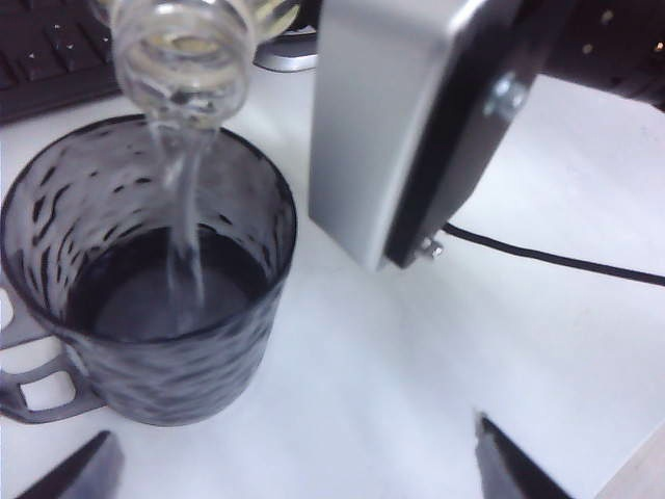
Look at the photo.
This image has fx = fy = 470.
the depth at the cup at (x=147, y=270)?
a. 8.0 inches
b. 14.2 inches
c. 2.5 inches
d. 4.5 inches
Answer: a
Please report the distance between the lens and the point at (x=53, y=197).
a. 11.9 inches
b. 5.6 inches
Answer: b
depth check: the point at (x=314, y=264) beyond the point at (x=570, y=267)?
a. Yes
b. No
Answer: b
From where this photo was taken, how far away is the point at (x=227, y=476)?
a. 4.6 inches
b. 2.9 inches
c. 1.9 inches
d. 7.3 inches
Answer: d
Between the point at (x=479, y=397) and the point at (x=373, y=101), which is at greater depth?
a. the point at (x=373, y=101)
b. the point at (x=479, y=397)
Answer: b
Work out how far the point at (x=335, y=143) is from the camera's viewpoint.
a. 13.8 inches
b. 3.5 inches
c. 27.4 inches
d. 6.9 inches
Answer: b
